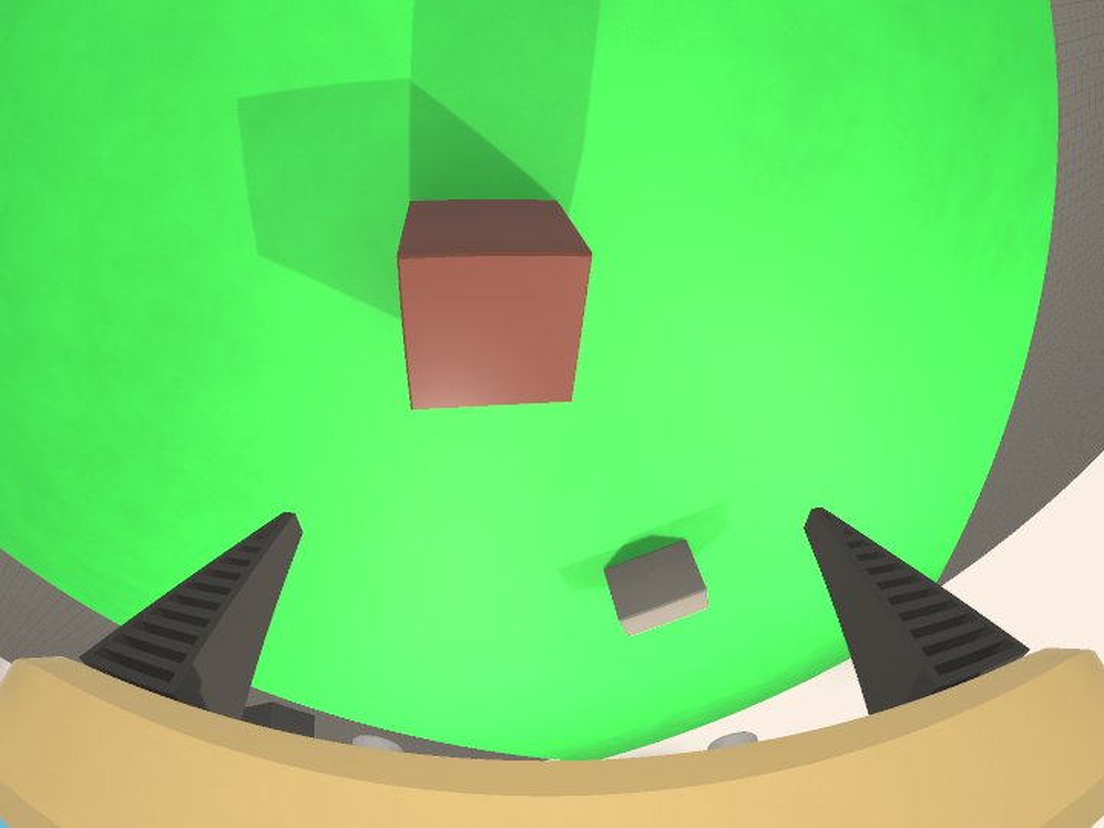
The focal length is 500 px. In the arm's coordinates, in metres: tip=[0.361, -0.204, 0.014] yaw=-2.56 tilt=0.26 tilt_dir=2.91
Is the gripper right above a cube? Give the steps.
Cube: at (491, 302)
Spot straight below the gripper: (507, 326)
Offset right in the image ≈ -0.004 m
Offset up in the image ≈ 0.009 m
Image right, in the arm's axes = (cos(yaw), sin(yaw)) = (cos(-2.56), sin(-2.56)) = (-0.836, -0.549)
Image up, in the arm's axes = (-sin(yaw), cos(yaw)) = (0.549, -0.836)
Move = offset right · image right + offset up · image up = -0.004 · (-0.836, -0.549) + 0.009 · (0.549, -0.836) = (0.008, -0.005) m
Goal = tip + move = (0.361, -0.204) + (0.008, -0.005) = (0.369, -0.209) m
Length of the move = √(0.008² + (-0.005)²) = 0.009 m
Lined up (within 0.02 m)? 0.009 < 0.02, so yes
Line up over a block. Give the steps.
Block: at (657, 588)
Spot straight below the gripper: (507, 326)
Offset right in the image ≈ 0.096 m
Offset up in the image ≈ -0.246 m
Image right, in the arm's axes = (cos(yaw), sin(yaw)) = (cos(-2.56), sin(-2.56)) = (-0.836, -0.549)
Image up, in the arm's axes = (-sin(yaw), cos(yaw)) = (0.549, -0.836)
Move = offset right · image right + offset up · image up = 0.096 · (-0.836, -0.549) + (-0.246) · (0.549, -0.836) = (-0.215, 0.153) m
Goal = tip + move = (0.361, -0.204) + (-0.215, 0.153) = (0.146, -0.051) m
Length of the move = √((-0.215)² + 0.153²) = 0.264 m
Lined up before moving (within 0.02 m)? 0.264 ≥ 0.02, so no
